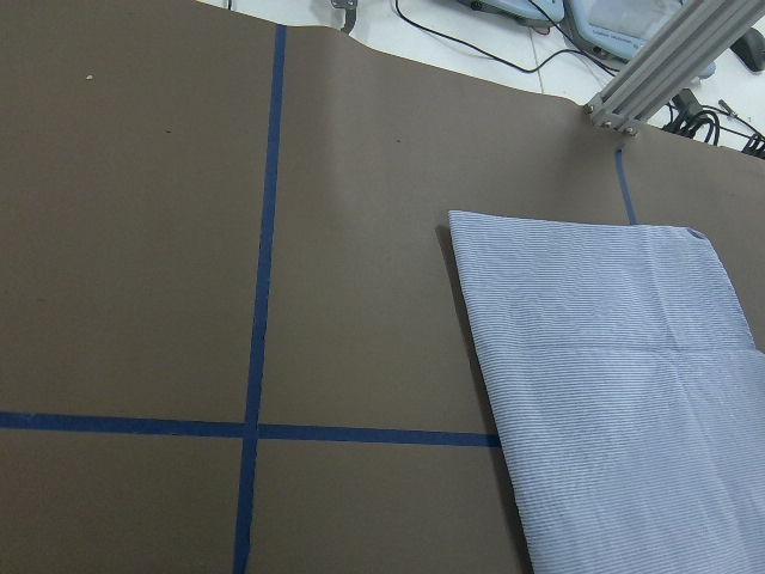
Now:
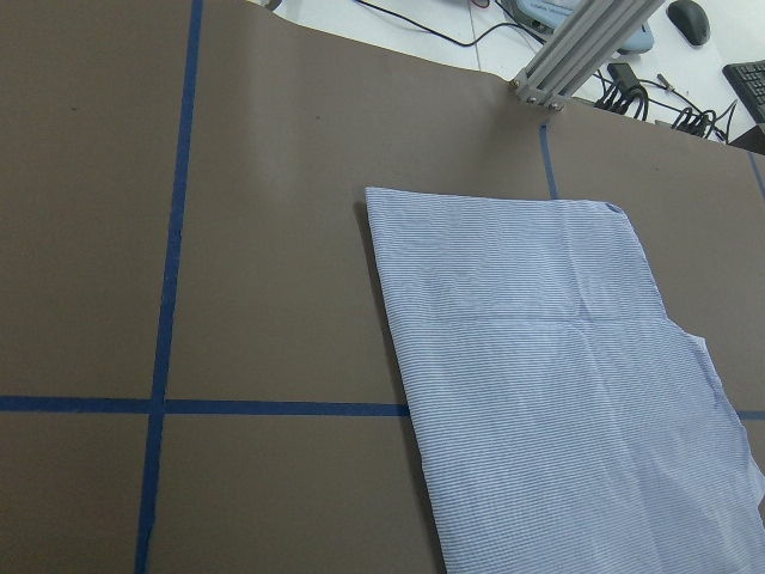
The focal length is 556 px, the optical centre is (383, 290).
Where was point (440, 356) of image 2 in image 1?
[529, 385]
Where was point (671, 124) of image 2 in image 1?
[740, 150]
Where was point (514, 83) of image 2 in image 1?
[589, 107]
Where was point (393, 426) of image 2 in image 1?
[484, 457]
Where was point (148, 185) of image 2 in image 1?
[239, 207]
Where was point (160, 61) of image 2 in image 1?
[248, 85]
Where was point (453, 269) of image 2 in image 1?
[538, 295]
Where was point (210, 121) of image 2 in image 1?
[296, 144]
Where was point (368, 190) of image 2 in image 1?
[452, 214]
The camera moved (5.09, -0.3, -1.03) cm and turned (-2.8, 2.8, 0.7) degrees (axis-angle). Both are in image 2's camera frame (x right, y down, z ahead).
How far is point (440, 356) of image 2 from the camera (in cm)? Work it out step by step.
Same point in image 1: (529, 385)
Lens distortion: small
Without the rotation = (529, 385) rotated by (2.8, -2.8, -0.7) degrees = (500, 355)
Shift in x = 500 - 440 = 60 px
Pixels from centre = 500 - 383 = 117 px
Depth = (focal length * move right - pixels from centre * move ahead) / shift = (556 * 5.09 - 117 * (-1.03)) / 60 = (2830.04 - (-120.51)) / 60 = 2950.55 / 60 = 49.2 cm
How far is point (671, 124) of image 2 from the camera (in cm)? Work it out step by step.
Same point in image 1: (740, 150)
Lens distortion: small
Without the rotation = (740, 150) rotated by (2.8, -2.8, -0.7) degrees = (705, 121)
Shift in x = 705 - 671 = 34 px
Pixels from centre = 705 - 383 = 322 px
Depth = (focal length * move right - pixels from centre * move ahead) / shift = (556 * 5.09 - 322 * (-1.03)) / 34 = (2830.04 - (-331.66)) / 34 = 3161.7 / 34 = 93.0 cm
